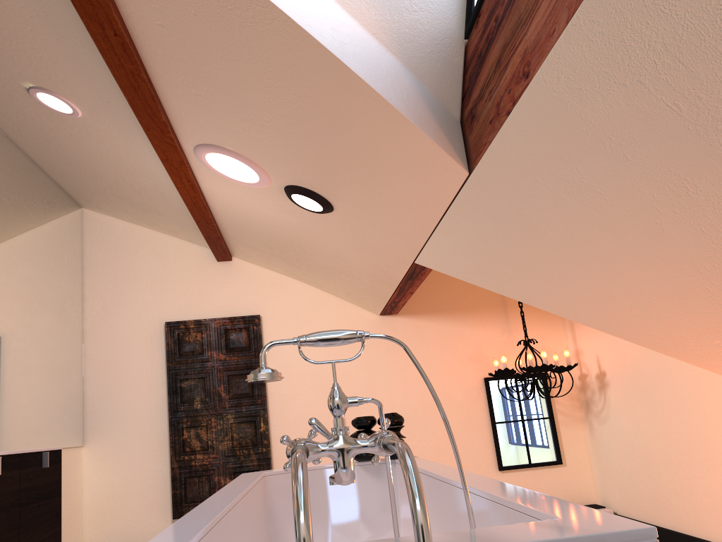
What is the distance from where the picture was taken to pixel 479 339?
14.7ft

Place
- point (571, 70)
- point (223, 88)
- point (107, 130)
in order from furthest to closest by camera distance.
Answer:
point (107, 130) > point (223, 88) > point (571, 70)

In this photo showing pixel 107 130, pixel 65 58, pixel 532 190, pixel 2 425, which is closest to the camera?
pixel 532 190

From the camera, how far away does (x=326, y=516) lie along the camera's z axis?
2.79m

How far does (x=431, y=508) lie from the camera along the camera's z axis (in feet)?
6.85

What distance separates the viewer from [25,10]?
6.69 ft

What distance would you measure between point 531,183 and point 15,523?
2.20 m

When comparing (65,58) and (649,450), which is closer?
(65,58)

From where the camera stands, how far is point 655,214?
1.42 m

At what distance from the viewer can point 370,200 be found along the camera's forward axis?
251cm

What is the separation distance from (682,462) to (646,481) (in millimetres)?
442

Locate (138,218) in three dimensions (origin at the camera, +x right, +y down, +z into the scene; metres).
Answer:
(-1.53, -0.53, 4.30)

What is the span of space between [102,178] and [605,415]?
3.45m

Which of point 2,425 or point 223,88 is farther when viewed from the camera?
point 2,425

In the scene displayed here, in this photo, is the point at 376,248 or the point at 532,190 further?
the point at 376,248

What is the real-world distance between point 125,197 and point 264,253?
92 centimetres

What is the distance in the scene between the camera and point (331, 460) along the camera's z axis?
13.9 ft

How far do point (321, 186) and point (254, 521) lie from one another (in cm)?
132

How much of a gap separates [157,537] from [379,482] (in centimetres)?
171

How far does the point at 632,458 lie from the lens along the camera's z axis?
380 centimetres

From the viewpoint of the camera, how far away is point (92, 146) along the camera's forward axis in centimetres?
313

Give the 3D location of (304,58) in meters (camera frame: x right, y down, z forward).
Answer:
(-0.16, -0.66, 1.75)

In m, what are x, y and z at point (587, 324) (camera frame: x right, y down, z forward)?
(0.75, 0.09, 2.07)
